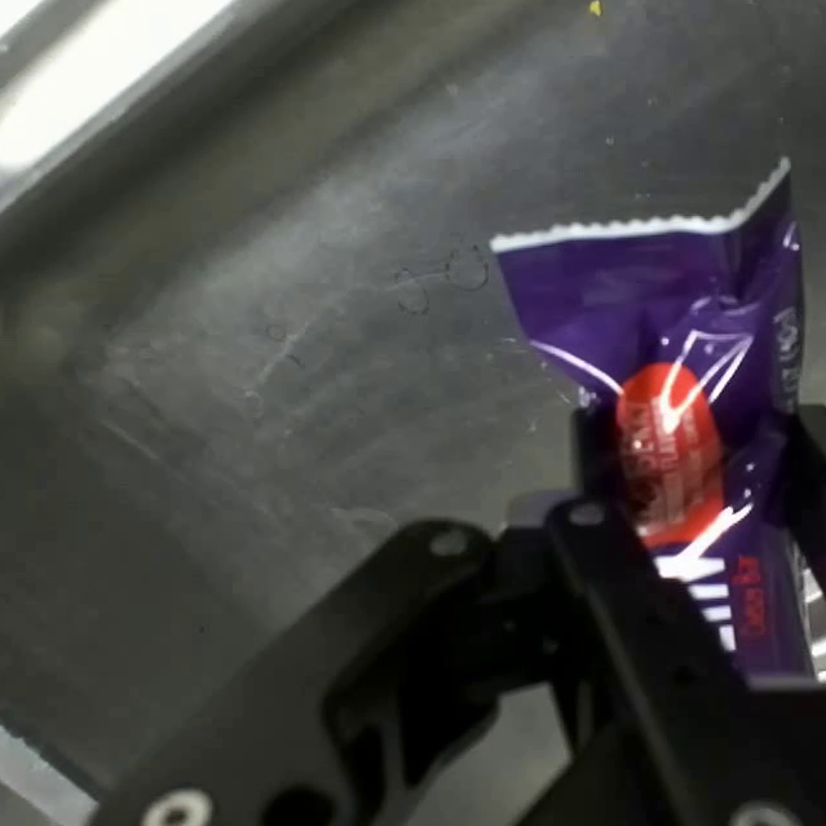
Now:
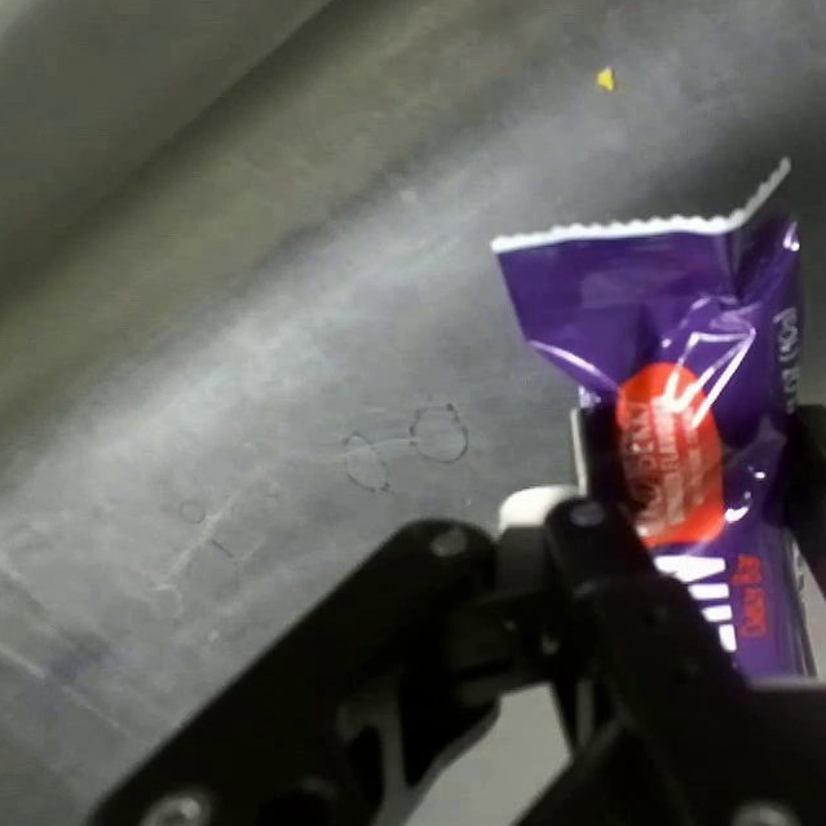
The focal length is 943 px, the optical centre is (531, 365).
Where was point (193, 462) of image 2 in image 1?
[280, 292]
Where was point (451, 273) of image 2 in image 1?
[481, 147]
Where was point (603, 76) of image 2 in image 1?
[593, 6]
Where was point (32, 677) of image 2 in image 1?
[150, 460]
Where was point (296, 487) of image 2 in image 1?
[358, 312]
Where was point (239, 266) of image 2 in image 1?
[326, 141]
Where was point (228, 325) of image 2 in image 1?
[314, 185]
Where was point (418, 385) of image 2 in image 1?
[453, 232]
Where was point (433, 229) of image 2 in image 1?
[470, 114]
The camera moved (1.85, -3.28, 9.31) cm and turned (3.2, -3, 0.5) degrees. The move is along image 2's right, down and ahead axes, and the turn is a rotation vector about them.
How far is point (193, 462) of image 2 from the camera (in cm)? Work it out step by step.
Match in image 1: (280, 292)
Lens distortion: small
Without the rotation = (280, 292) rotated by (-3.2, 3, -0.5) degrees = (332, 347)
Parallax in x = 332 - 193 = 139 px
Pixels from centre = 332 - 531 = -199 px
Depth = (focal length * move right - pixels from centre * move ahead) / parallax = (943 * 1.85 - (-199) * 9.31) / 139 = (1744.55 - (-1852.69)) / 139 = 3597.24 / 139 = 25.9 cm
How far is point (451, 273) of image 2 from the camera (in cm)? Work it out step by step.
Match in image 1: (481, 147)
Lens distortion: small
Without the rotation = (481, 147) rotated by (-3.2, 3, -0.5) degrees = (529, 202)
Parallax in x = 529 - 451 = 78 px
Pixels from centre = 529 - 531 = -2 px
Depth = (focal length * move right - pixels from centre * move ahead) / parallax = (943 * 1.85 - (-2) * 9.31) / 78 = (1744.55 - (-18.62)) / 78 = 1763.17 / 78 = 22.6 cm
